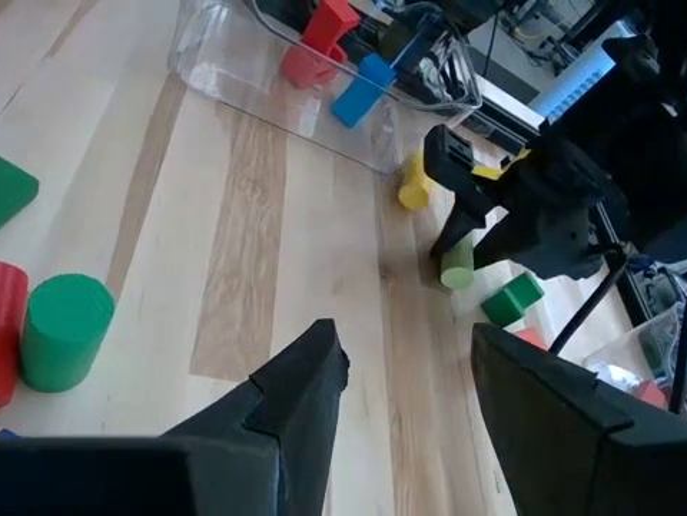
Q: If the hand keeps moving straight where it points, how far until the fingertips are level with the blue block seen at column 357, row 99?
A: 0.383m
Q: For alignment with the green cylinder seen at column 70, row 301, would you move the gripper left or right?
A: left
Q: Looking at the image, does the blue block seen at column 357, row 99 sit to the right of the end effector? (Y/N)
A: N
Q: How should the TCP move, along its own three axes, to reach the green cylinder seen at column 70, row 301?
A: left by 0.128m; down by 0.024m; forward by 0.068m
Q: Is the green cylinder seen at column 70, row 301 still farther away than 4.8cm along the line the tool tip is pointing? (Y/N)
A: Y
